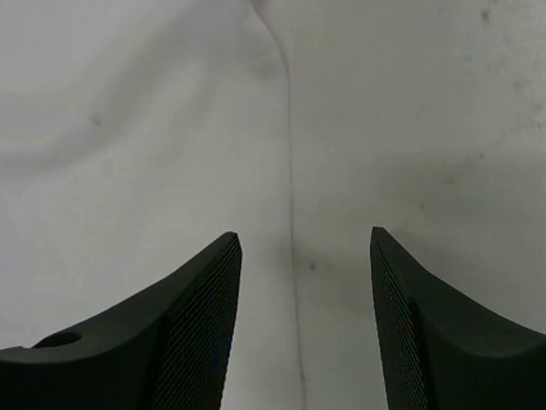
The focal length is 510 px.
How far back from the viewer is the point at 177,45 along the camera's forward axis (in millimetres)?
193

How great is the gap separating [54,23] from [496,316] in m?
0.220

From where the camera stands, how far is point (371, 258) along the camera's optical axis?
0.157 meters

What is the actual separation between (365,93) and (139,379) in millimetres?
114

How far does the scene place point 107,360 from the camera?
0.066 metres

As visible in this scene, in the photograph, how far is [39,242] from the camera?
0.256 meters

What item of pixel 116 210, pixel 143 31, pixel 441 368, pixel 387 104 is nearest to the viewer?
pixel 441 368

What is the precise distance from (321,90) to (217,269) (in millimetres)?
75

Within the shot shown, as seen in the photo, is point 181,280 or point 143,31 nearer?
point 181,280

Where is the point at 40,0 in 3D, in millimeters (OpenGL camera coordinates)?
(-103, 91, -229)

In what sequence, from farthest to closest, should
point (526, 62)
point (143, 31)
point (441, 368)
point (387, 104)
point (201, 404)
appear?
1. point (143, 31)
2. point (387, 104)
3. point (526, 62)
4. point (201, 404)
5. point (441, 368)

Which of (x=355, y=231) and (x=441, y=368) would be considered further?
(x=355, y=231)

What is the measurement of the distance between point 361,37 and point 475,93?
0.040 m

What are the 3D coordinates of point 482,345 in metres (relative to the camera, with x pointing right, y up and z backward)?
(0.028, -0.019, -0.066)

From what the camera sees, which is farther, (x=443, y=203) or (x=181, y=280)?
(x=443, y=203)

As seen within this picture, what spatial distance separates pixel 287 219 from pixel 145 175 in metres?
0.068

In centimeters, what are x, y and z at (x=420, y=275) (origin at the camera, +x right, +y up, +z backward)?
(3.1, -1.5, -10.4)

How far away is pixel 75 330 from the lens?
8.5cm

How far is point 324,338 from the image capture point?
0.181 m

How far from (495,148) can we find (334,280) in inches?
2.74

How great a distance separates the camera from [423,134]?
15.1 centimetres

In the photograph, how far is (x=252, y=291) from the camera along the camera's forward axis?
19.4 centimetres

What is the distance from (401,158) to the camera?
156 mm
